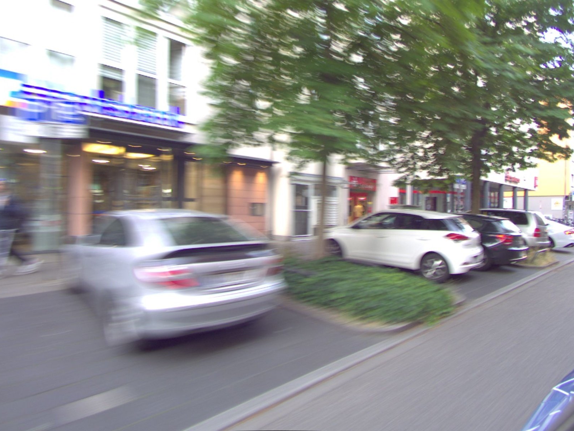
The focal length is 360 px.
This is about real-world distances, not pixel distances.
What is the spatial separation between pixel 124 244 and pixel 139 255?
0.51 metres

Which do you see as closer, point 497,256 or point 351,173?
point 497,256

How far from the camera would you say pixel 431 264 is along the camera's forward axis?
784 centimetres

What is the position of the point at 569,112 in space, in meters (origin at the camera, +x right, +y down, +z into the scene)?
(8.14, -2.86, 10.43)

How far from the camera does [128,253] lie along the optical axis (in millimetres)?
3769

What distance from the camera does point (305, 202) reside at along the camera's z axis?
55.5 feet

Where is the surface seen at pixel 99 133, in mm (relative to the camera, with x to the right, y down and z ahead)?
(-4547, -1912, 8520)

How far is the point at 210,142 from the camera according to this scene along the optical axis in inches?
247

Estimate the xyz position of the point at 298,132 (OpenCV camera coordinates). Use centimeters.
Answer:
(15, -111, 497)

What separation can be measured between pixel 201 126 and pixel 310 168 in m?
8.58

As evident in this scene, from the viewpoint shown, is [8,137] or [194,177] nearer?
[8,137]

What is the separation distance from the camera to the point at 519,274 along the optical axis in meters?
8.79

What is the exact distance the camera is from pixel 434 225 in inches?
308

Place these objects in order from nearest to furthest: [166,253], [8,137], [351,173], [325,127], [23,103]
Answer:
[166,253], [325,127], [23,103], [8,137], [351,173]

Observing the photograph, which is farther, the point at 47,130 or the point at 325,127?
the point at 47,130

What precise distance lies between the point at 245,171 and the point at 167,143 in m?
4.06

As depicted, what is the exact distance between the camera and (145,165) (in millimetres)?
13797

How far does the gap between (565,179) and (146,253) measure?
48707 mm

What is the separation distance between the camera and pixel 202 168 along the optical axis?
12596mm

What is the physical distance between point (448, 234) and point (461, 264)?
25.1 inches

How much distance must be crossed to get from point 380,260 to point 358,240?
720 mm

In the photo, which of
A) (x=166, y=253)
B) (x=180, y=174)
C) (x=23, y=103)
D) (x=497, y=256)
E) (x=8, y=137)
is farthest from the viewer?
(x=180, y=174)

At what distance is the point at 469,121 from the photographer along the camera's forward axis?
1036 cm
